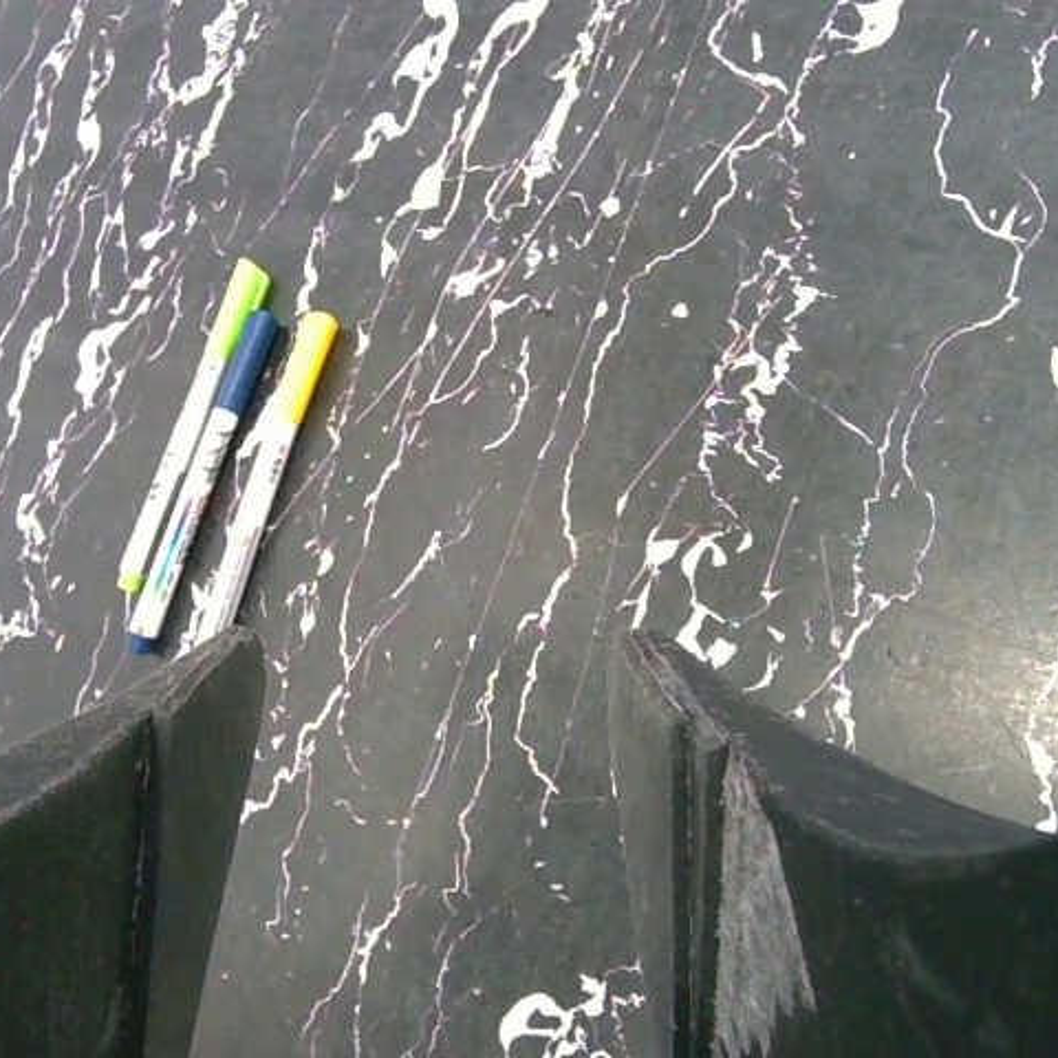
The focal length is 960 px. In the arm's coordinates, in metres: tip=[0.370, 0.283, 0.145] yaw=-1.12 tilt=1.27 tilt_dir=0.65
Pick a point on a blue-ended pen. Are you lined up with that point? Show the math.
Blue-ended pen: at (261, 325)
Going straight down, the gripper lands at: (709, 736)
Error right in the picture ≈ -0.157 m
Error up in the picture ≈ 0.168 m
Picture right, in the arm's axes = (cos(yaw), sin(yaw)) = (cos(-1.12), sin(-1.12)) = (0.436, -0.900)
Picture up, in the arm's axes = (-sin(yaw), cos(yaw)) = (0.900, 0.436)
Move = error right × picture right + error up × picture up = -0.157 × (0.436, -0.900) + 0.168 × (0.900, 0.436) = (0.083, 0.215) m
Target = tip + move = (0.370, 0.283) + (0.083, 0.215) = (0.453, 0.498) m
Distance to move = √(0.083² + 0.215²) = 0.230 m
Lined up (within 0.02 m)? 0.230 ≥ 0.02, so no
